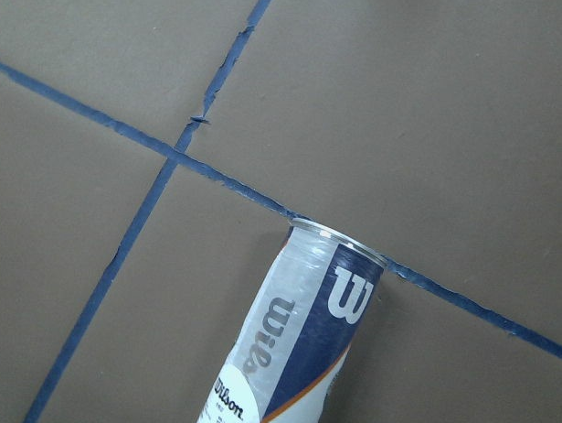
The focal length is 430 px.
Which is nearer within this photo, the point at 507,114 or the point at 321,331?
the point at 321,331

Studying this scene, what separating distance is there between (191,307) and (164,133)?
0.148m

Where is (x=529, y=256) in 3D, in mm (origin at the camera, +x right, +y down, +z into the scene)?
(208, 38, 356)

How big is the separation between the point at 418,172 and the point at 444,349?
14.6 cm

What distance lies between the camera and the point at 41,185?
1.161ft

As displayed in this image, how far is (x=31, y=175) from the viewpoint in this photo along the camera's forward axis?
35.5cm

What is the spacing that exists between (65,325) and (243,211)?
168mm

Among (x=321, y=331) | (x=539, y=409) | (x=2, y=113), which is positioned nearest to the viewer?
(x=321, y=331)

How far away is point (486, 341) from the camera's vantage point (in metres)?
0.344

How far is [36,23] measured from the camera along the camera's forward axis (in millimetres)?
376

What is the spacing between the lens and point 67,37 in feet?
1.231

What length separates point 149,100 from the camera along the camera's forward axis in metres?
0.368

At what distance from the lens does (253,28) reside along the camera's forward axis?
0.382m

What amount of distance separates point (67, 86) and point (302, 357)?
0.982ft

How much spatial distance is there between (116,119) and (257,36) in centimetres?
14.4

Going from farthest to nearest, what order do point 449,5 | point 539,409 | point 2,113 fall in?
1. point 449,5
2. point 2,113
3. point 539,409

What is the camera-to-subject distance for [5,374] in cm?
33.0

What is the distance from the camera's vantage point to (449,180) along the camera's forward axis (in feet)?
1.196

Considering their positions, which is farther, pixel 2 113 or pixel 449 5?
pixel 449 5

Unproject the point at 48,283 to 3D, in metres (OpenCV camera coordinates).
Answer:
(-0.187, 0.058, 0.342)

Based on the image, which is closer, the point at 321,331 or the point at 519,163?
the point at 321,331

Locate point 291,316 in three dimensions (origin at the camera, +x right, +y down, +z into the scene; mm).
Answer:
(6, 67, 271)
